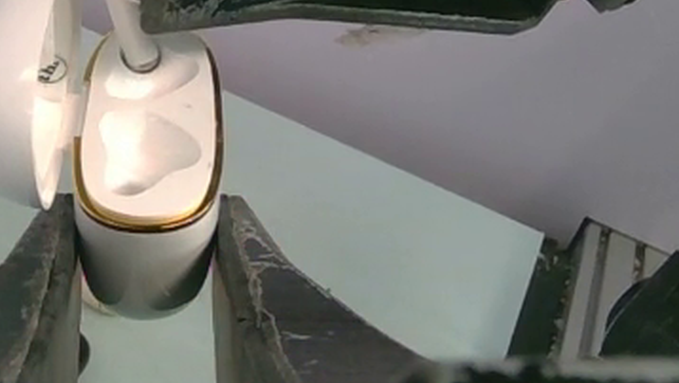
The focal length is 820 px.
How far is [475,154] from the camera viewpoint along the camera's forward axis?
0.812 m

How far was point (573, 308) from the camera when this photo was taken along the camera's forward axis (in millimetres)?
675

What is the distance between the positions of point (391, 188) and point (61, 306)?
65.9cm

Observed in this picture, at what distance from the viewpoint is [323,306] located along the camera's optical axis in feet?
0.322

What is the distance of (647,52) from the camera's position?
0.727 metres

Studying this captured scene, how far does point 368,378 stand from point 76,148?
64 millimetres

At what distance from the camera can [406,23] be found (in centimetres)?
15.3

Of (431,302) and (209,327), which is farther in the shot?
(431,302)

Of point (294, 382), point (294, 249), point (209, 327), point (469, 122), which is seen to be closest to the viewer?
point (294, 382)

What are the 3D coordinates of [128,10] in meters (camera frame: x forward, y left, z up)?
(0.128, 0.034, 0.029)

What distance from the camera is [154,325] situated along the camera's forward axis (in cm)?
50.8

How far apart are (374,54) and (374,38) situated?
15 millimetres

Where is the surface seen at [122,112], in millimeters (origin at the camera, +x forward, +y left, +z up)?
(124, 34, 12)

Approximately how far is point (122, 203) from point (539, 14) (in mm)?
89

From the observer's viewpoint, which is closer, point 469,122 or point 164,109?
point 164,109

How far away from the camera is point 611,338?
462mm

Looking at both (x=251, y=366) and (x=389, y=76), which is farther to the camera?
(x=389, y=76)

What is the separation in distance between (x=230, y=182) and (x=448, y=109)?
9.43 inches

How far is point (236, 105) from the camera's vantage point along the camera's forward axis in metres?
0.791

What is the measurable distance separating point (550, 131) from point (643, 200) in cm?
9.6

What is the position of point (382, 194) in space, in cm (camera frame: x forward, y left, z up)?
(73.6, -3.4, -0.1)

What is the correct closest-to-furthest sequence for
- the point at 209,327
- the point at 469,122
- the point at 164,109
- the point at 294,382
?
1. the point at 294,382
2. the point at 164,109
3. the point at 209,327
4. the point at 469,122

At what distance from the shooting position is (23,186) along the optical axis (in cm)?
11.0
